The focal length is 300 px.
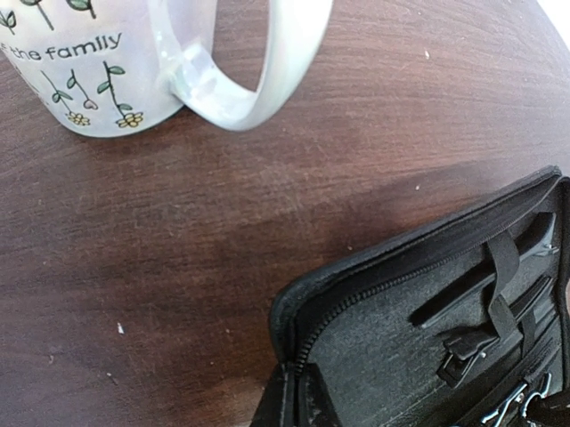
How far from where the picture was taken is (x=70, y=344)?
9.6cm

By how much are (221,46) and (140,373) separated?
164 millimetres

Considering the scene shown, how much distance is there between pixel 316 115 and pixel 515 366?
0.687 feet

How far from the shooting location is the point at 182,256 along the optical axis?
4.59 inches

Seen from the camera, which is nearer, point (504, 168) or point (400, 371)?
point (400, 371)

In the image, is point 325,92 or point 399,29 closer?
point 325,92

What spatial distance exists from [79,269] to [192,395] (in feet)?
0.234

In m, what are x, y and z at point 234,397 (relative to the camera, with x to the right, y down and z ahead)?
(-0.024, 0.074, 0.110)

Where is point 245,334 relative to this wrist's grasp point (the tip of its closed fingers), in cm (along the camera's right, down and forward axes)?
(-2.1, -0.7, 2.4)

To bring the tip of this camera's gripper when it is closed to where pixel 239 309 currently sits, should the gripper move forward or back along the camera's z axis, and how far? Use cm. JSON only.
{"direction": "forward", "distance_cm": 2.6}

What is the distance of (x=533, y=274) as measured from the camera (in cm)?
17.3

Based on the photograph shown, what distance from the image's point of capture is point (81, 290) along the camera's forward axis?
0.335 feet

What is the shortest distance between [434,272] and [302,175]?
0.079 m

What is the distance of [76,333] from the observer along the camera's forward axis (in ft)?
0.321

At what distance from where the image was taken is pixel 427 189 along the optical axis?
0.156m

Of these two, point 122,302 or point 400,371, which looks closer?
point 122,302

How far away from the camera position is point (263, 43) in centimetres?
14.7

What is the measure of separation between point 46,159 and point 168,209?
0.069 m

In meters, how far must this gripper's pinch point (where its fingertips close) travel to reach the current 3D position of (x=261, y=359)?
0.028

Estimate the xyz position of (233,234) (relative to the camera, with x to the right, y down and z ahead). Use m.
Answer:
(-0.025, 0.005, 0.124)

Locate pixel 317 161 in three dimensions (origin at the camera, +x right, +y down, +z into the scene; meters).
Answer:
(0.012, -0.029, 0.141)

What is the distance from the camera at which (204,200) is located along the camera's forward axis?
0.123m

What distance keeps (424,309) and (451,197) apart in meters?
0.069

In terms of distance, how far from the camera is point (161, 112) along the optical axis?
110 mm

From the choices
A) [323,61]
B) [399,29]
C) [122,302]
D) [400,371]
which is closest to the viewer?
[122,302]

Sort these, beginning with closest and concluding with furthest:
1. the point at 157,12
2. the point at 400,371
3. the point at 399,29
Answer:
the point at 157,12 < the point at 400,371 < the point at 399,29

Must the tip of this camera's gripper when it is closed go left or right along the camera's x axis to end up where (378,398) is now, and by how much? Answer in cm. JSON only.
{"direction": "right", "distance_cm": 4.2}
